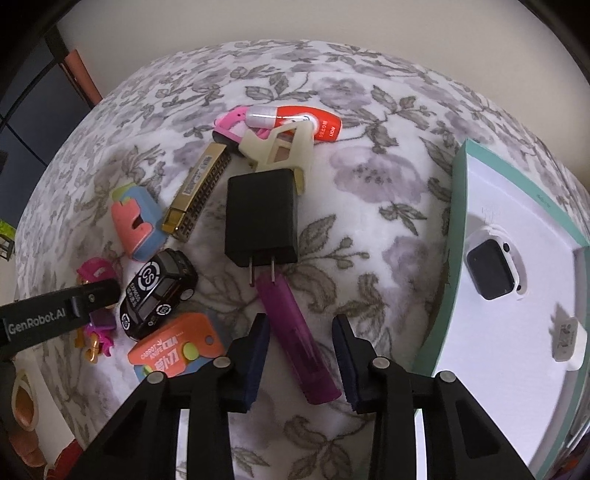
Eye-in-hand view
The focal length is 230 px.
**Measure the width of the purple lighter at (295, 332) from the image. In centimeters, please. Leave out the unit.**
1.8

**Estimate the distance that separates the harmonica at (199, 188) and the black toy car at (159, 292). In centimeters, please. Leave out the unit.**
7.7

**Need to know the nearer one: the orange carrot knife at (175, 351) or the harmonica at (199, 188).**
orange carrot knife

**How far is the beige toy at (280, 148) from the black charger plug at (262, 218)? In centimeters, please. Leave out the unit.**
5.9

